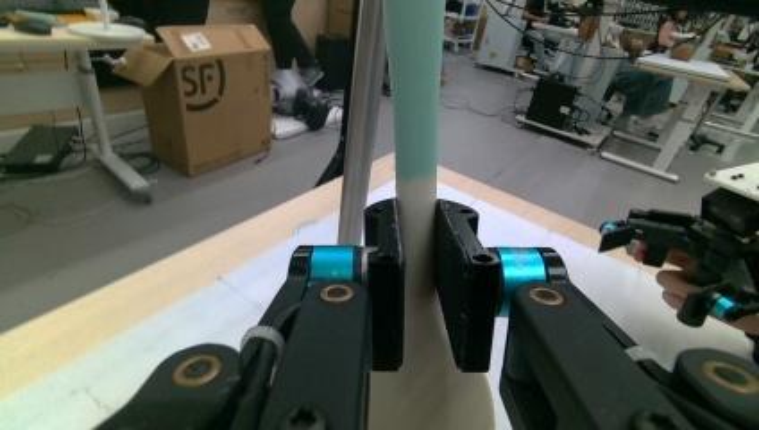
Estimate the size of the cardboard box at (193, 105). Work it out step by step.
Real span ≈ 63.0 cm
Opposite edges: (191, 27), (195, 174)
Span in pixels = √((195 - 191)² + (174 - 27)²) = 147 px
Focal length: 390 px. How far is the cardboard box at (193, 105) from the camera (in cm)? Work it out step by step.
Depth = focal length × real span / span in pixels = 390 × 63.0 / 147 = 167.1 cm
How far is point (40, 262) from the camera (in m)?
1.236
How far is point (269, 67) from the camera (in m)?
1.930
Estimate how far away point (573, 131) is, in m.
3.015
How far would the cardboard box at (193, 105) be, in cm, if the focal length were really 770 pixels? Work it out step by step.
Depth = focal length × real span / span in pixels = 770 × 63.0 / 147 = 330.0 cm
